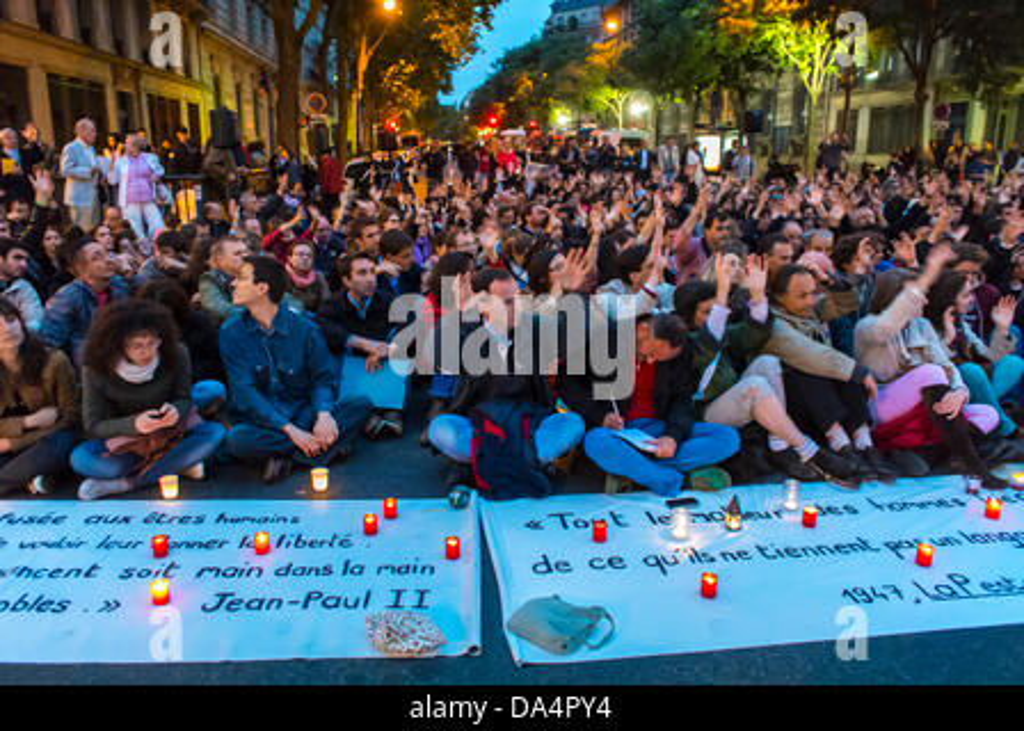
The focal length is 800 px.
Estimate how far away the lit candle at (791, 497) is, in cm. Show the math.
Endpoints: (791, 479), (790, 511)
Physical size ≈ 17.1 cm
Size in the image = √((791 − 790)² + (511 − 479)²) = 32 px
Distance = focal length × physical size / size in the image = 800 × 17.1 / 32 = 427.5 cm
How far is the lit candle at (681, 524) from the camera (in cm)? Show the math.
Endpoints: (681, 507), (681, 541)
Physical size ≈ 16.8 cm
Size in the image = 541 − 507 = 34 px
Distance = focal length × physical size / size in the image = 800 × 16.8 / 34 = 395.3 cm
